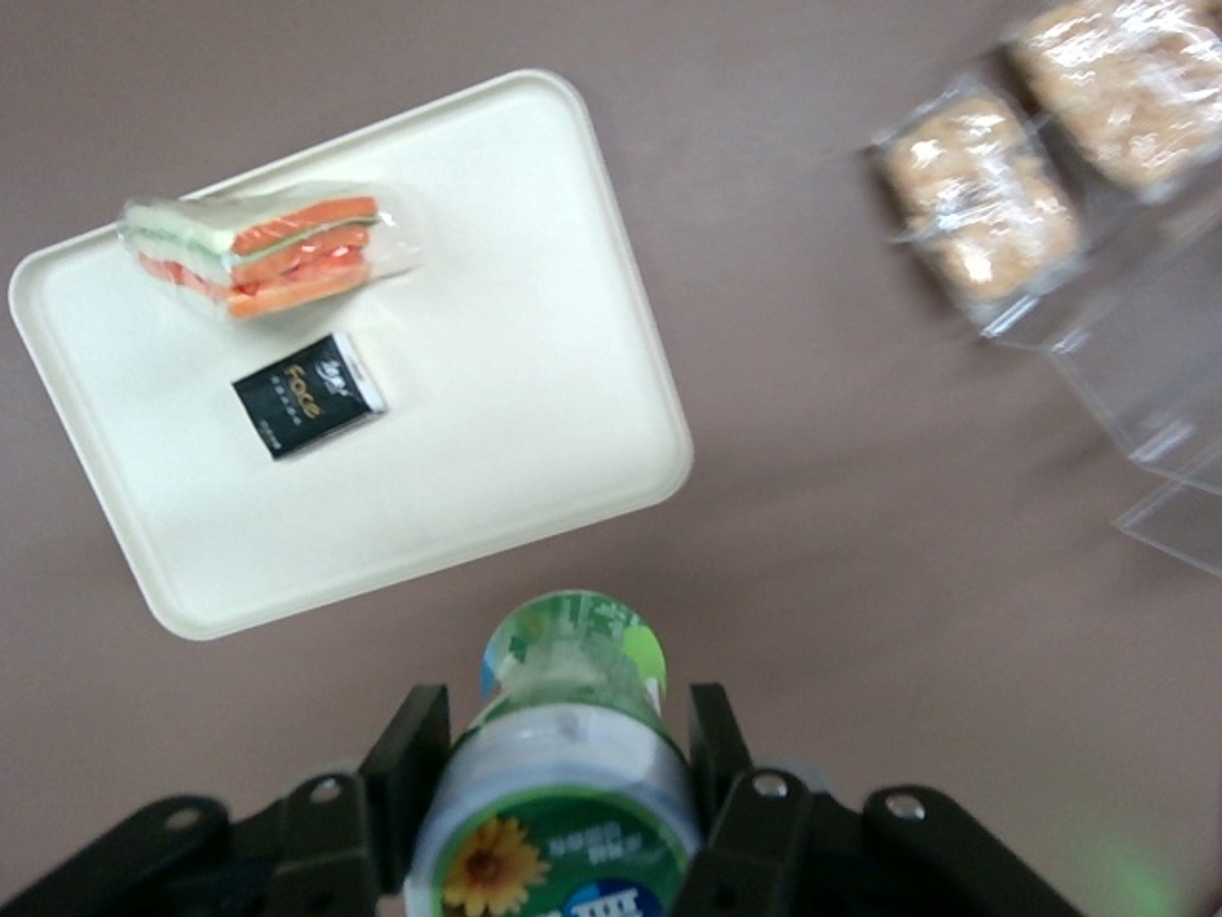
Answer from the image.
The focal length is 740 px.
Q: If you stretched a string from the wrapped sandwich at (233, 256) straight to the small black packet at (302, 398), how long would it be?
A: Around 9.2 centimetres, point to point.
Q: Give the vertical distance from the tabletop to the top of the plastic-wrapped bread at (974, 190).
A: Its top is 5.5 centimetres up.
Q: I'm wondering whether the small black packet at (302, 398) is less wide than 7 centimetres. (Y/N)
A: Y.
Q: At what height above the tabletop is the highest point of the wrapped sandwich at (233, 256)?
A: Its top is 8.2 centimetres up.
